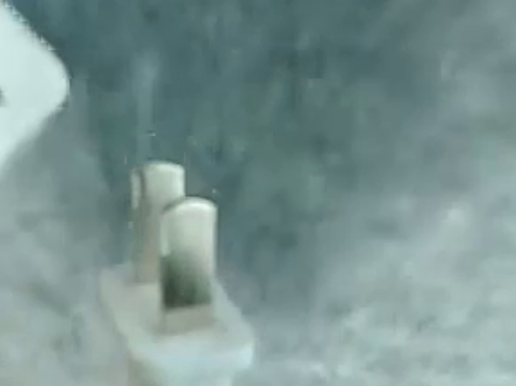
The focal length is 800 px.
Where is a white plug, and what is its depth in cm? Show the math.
Location: (186, 335)
Opposite edges: (129, 365), (252, 344)
Span in pixels = sqrt((252 - 129)^2 + (365 - 344)^2) = 125 px
Actual span: about 1.6 cm
Depth = focal length * actual span / span in pixels = 800 * 1.6 / 125 = 10.2 cm
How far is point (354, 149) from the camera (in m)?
0.13
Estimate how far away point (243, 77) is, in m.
0.12
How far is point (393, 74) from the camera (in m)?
0.12
